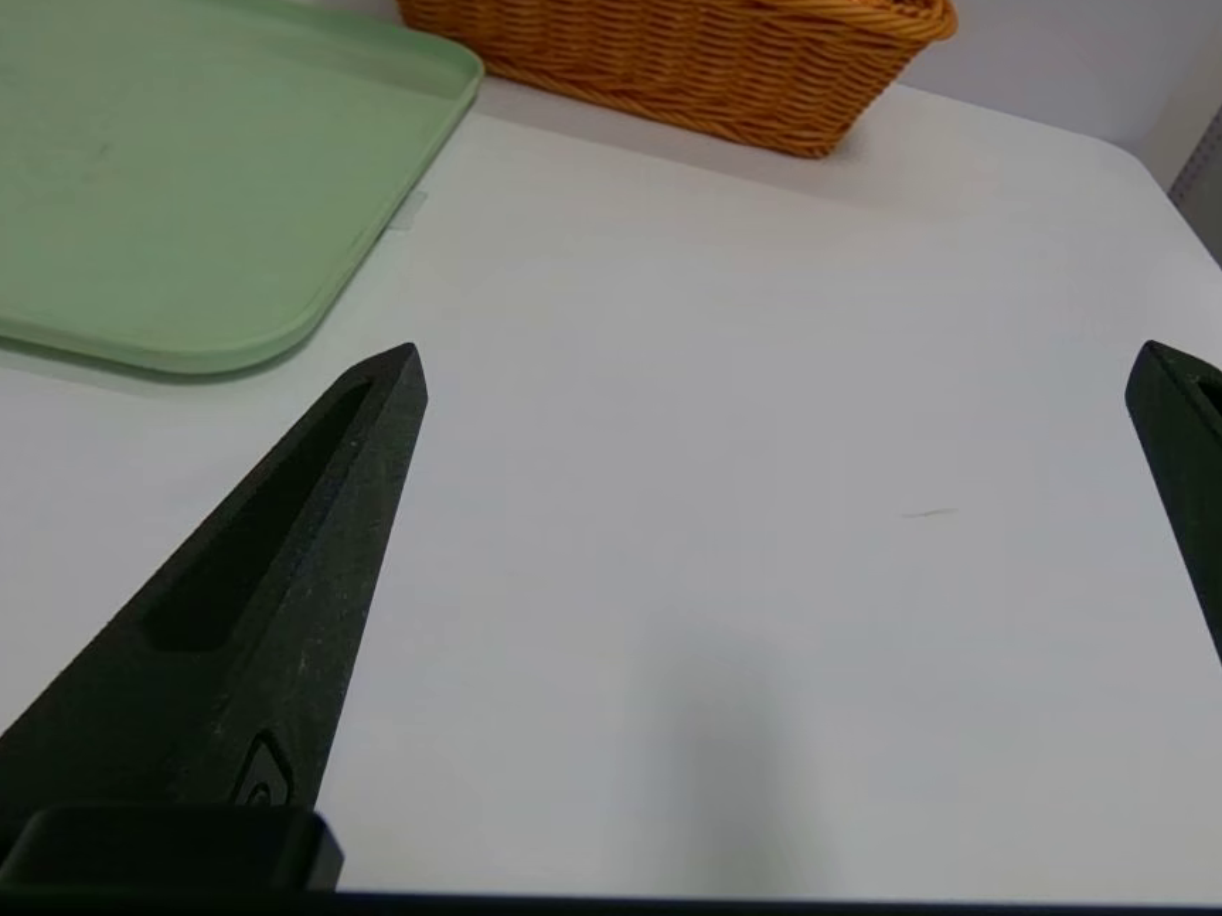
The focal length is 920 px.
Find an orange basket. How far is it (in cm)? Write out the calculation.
Location: (602, 14)
Edges: (399, 6), (921, 49)
Size in pixels = sqrt((921 - 399)^2 + (49 - 6)^2) = 524 px
Real size: about 24.8 cm
Distance from the camera = focal length * real size / size in pixels = 920 * 24.8 / 524 = 43.5 cm
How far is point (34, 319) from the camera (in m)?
0.250
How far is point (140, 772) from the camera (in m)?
0.062
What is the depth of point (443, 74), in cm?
44.1
